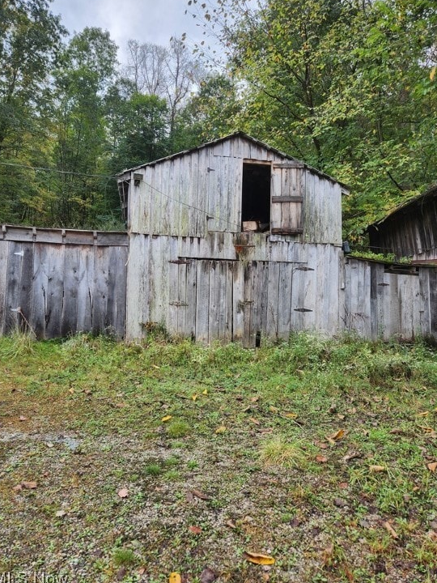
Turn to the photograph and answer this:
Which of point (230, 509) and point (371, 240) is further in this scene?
point (371, 240)

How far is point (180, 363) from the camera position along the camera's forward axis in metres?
5.98

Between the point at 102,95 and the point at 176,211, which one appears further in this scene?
the point at 102,95

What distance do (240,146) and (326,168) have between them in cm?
576

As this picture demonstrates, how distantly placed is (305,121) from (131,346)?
9631mm

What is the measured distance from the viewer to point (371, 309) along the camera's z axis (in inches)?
312

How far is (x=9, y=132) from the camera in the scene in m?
13.9

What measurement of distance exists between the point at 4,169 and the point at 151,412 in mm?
14239

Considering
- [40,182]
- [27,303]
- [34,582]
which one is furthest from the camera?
[40,182]

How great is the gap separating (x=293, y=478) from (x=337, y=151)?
12.7m

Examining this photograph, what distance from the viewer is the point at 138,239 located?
7.04 metres

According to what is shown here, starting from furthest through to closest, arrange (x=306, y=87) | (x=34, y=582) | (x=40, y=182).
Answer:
(x=40, y=182)
(x=306, y=87)
(x=34, y=582)

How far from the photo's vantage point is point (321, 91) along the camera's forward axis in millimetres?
13054

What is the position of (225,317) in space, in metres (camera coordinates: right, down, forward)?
(0.16, 0.58, 7.26)

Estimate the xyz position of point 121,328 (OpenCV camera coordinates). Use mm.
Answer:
(-2138, 809, 7030)

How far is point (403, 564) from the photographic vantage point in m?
1.87

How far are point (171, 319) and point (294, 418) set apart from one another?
13.0 feet

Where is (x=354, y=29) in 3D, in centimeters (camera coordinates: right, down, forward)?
(450, -864, 1023)

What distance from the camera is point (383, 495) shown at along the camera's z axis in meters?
2.47

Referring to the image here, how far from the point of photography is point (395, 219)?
10589mm

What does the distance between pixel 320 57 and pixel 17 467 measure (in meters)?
14.4

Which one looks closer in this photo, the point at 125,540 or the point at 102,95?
the point at 125,540

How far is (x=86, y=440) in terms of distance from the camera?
3.23m
